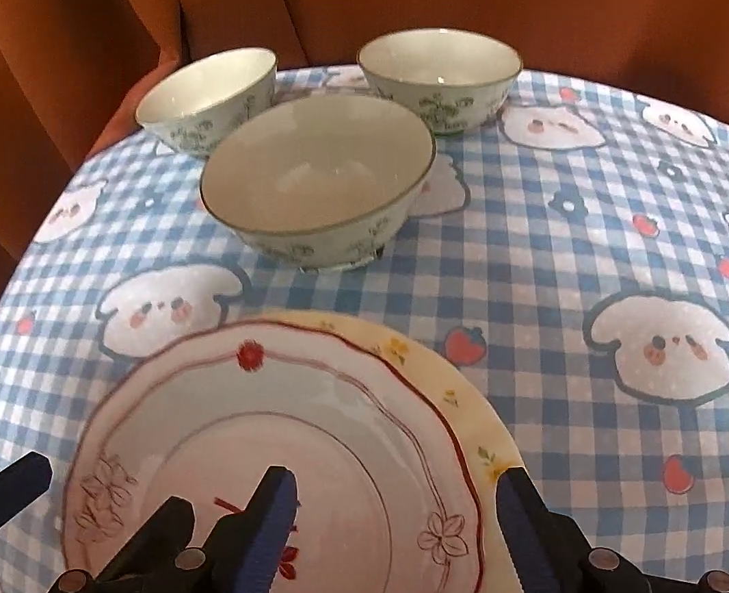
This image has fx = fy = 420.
> How far off is pixel [401, 199] from whoever took this picture? [inches] Round it. Write numbers in words.
Seven inches.
> Point to a yellow flowered plate.
[481, 442]
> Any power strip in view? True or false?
False.
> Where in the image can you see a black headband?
No black headband visible.
